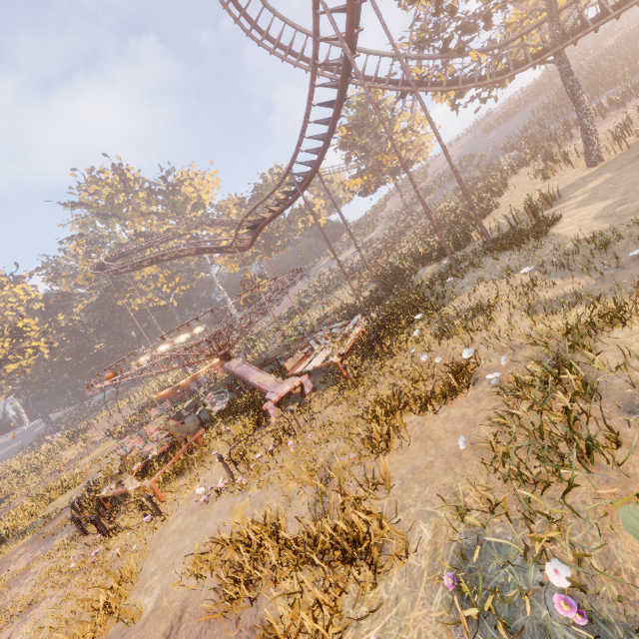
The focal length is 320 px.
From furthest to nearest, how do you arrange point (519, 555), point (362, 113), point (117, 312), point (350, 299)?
point (117, 312) > point (362, 113) > point (350, 299) > point (519, 555)

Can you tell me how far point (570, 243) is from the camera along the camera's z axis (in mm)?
9617

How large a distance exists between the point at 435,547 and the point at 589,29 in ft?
81.6

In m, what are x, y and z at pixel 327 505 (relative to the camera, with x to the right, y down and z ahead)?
(0.14, 3.03, 5.21)

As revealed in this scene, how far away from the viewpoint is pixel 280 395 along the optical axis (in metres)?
10.2

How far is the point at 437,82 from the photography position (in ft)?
66.1

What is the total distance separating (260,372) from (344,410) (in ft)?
17.6

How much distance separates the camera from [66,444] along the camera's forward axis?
124 feet

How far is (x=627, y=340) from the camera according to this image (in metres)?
4.36

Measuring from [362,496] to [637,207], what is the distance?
36.8ft

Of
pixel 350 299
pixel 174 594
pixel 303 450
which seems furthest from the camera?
pixel 350 299

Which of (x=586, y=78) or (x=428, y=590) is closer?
(x=428, y=590)

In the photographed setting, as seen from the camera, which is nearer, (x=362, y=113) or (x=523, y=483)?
(x=523, y=483)

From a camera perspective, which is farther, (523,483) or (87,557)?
(87,557)

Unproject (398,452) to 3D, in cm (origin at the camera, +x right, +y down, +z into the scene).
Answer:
(136, 228, 547)

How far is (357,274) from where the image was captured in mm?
33062

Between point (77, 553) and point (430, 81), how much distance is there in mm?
27673

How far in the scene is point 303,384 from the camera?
424 inches

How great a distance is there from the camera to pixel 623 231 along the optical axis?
845 cm

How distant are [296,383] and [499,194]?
25.3 meters

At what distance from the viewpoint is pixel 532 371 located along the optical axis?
5.05 metres

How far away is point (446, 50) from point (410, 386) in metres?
18.5

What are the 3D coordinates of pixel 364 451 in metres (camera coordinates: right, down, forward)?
(0.85, 2.47, 5.97)
